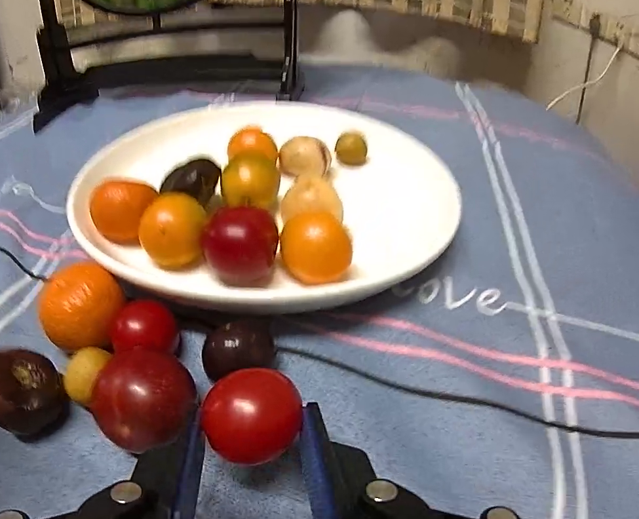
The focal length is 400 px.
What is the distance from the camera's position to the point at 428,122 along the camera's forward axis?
404 millimetres

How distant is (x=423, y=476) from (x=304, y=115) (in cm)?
30.5

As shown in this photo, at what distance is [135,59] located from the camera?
0.459 meters

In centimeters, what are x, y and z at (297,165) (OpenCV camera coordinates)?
(-1.5, -6.8, 28.7)

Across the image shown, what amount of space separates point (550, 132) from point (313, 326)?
0.431m

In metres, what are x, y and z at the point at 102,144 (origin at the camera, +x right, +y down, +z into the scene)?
(-0.213, -0.124, 0.355)

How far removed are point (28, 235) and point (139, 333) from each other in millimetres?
169

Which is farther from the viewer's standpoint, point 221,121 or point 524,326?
point 221,121

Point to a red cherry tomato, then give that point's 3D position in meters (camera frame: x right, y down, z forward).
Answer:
(251,415), at (-0.018, 0.042, 0.103)

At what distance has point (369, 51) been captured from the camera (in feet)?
3.247

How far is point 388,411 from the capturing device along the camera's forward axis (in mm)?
158

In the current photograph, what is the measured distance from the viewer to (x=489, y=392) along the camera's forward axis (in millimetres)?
165

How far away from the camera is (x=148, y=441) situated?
121 millimetres

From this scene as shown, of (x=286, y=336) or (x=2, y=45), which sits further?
(x=2, y=45)

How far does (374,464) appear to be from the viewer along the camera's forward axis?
0.137m

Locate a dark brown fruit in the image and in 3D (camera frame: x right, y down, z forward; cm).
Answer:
[18,390], at (-12.1, 5.1, 12.4)

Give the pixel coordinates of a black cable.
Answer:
[489,403]

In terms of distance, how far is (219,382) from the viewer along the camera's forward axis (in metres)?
0.113

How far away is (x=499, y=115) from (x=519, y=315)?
33.6cm

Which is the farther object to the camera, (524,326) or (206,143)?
(206,143)
